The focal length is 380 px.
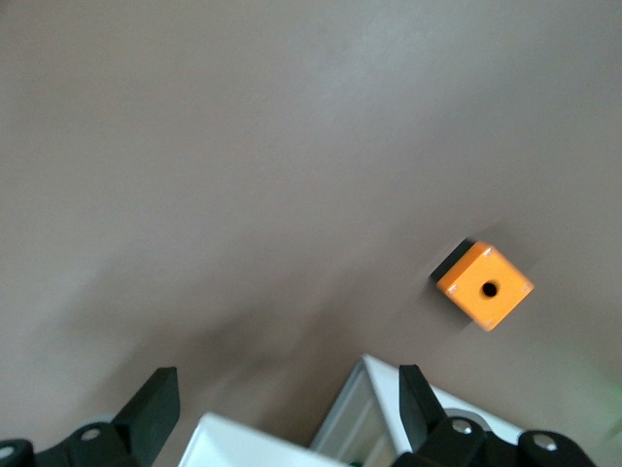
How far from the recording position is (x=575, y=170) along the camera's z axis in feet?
1.569

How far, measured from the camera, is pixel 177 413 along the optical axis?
0.151 meters

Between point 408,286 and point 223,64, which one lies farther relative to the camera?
point 408,286

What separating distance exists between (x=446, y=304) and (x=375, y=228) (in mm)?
144

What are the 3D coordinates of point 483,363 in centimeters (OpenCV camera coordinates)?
(23.9, 18.0, 52.4)

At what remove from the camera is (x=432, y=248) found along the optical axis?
19.46 inches

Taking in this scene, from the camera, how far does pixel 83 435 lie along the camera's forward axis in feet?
0.336

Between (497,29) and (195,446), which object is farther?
(497,29)

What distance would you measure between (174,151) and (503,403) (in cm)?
57.0

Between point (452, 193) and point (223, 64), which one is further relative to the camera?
point (452, 193)

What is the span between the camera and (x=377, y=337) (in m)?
0.515

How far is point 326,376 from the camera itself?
524 millimetres

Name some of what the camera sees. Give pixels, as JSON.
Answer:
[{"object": "cabinet", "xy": [244, 443]}]

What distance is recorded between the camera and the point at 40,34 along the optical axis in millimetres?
441

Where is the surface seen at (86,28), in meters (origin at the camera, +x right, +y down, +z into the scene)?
(-0.268, -0.244, 0.440)

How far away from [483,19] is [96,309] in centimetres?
61.2

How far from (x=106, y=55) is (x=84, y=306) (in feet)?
1.054

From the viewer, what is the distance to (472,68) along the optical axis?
0.454 meters
